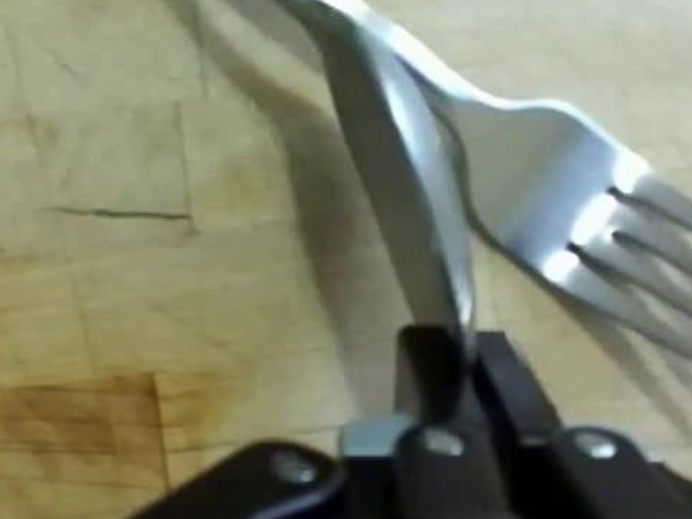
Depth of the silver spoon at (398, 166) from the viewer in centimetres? 18.2 centimeters
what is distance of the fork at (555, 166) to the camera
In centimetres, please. 18.8 centimeters
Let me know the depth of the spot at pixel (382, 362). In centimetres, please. 18.8 centimeters
